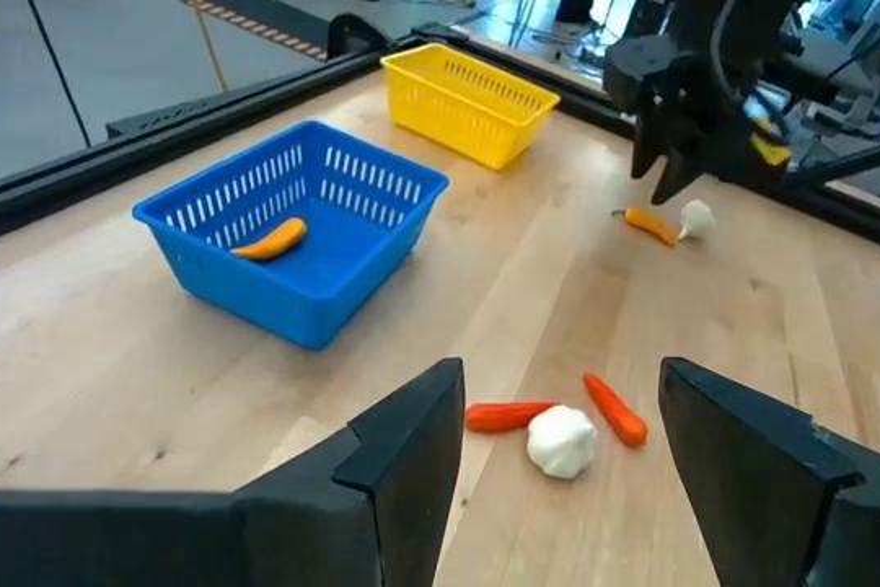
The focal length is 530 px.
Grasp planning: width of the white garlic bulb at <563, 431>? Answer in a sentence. It's about 1.4 in across.
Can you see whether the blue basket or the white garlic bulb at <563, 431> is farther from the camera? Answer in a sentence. The blue basket is further.
